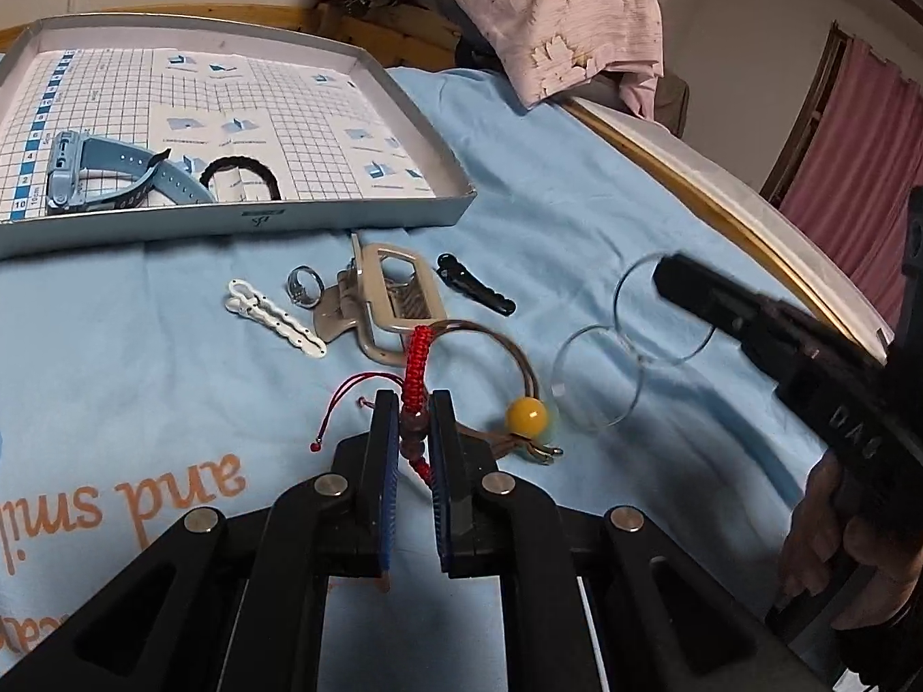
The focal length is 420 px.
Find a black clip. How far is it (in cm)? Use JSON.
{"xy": [476, 286], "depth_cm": 24.0}
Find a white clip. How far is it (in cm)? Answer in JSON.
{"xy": [275, 316], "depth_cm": 19.0}
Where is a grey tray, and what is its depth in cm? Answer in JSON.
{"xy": [200, 231], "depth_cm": 19.7}
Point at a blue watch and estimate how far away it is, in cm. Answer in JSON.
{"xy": [78, 170], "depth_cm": 14.7}
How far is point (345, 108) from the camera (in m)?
0.35
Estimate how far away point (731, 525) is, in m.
0.15
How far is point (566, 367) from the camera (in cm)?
20.8
